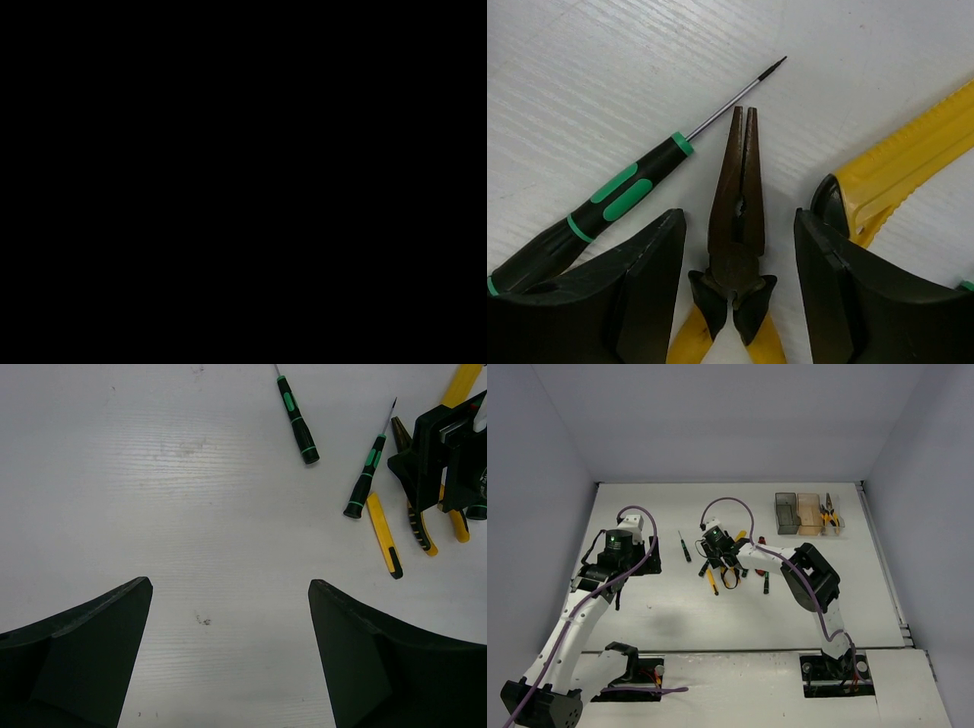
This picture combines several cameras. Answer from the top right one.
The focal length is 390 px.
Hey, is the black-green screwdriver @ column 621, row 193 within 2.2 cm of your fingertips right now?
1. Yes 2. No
2
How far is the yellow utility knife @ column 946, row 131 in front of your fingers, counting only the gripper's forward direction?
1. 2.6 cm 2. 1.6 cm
1
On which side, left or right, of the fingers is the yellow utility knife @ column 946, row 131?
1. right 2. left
1
